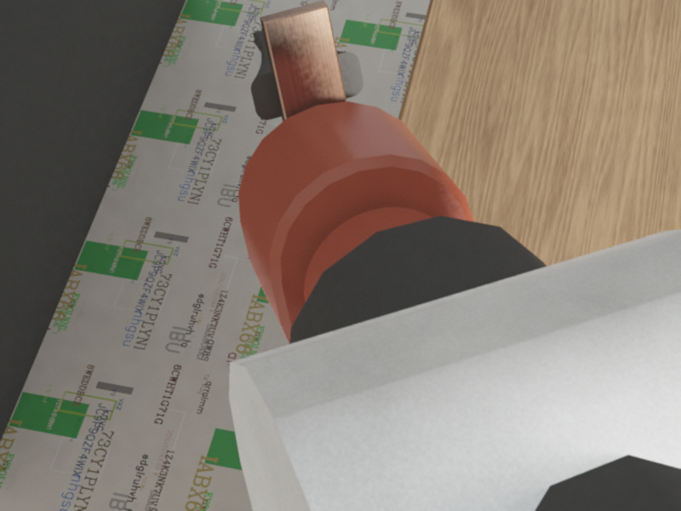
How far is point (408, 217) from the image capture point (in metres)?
0.401

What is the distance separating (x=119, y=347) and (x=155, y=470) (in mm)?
145

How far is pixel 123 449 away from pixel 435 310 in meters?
1.131

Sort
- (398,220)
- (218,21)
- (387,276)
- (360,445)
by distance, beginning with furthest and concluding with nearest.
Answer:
1. (218,21)
2. (398,220)
3. (387,276)
4. (360,445)

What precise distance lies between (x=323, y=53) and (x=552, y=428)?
0.614 feet

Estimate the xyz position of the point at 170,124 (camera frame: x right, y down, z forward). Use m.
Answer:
(-0.186, -0.143, 1.660)

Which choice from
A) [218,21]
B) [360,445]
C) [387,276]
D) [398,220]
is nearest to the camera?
[360,445]

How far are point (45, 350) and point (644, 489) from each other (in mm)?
1250

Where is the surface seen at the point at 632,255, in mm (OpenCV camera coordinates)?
(60, 0, 314)

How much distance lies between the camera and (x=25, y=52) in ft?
4.272

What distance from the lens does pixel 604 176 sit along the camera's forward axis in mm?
723

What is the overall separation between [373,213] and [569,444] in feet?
0.450

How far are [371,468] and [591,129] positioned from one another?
0.493m

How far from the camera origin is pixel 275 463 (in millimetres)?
296

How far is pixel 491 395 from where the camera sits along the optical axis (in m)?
0.284

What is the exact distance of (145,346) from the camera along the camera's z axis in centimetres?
147.6

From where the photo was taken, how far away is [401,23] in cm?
175.9

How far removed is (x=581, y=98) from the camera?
0.755 m

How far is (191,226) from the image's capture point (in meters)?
1.570

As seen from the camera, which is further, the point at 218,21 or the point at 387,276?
the point at 218,21

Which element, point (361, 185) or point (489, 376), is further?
point (361, 185)

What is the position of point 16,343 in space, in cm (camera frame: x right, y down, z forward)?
(-29.9, 8.1, 140.3)

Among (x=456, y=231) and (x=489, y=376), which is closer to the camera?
(x=489, y=376)
